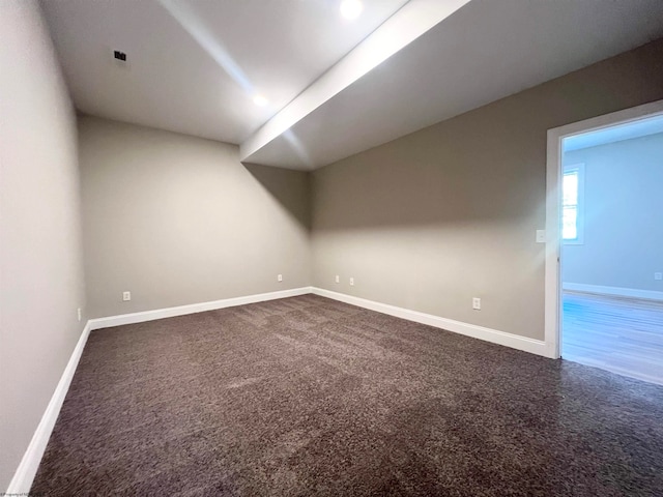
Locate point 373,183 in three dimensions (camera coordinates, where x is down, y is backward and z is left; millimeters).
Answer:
(-1002, -4219, -649)

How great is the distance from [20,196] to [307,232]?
4329 millimetres

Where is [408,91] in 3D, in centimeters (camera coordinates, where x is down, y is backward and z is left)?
(-145, -253, -72)

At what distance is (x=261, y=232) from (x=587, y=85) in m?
4.41

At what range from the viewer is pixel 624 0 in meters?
1.57

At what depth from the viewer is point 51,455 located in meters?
1.42

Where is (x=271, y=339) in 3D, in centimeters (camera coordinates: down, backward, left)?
(102, -305, 67)

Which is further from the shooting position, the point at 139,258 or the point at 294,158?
the point at 294,158

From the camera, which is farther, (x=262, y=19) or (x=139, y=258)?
(x=139, y=258)

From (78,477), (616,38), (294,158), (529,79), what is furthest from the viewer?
(294,158)

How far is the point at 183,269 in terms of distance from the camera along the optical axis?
4.12 meters

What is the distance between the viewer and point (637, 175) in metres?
4.63

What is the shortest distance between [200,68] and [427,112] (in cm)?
231

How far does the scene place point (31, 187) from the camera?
1509 mm

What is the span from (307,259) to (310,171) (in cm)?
177

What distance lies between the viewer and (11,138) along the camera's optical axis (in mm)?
1264

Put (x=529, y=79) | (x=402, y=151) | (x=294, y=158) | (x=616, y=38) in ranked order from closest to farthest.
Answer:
(x=616, y=38) → (x=529, y=79) → (x=402, y=151) → (x=294, y=158)

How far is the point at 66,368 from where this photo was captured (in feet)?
6.95

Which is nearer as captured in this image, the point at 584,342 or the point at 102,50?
the point at 102,50

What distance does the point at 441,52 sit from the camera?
1.96 m

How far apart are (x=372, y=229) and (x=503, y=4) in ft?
9.64

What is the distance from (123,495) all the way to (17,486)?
406 millimetres

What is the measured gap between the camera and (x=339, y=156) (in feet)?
15.1
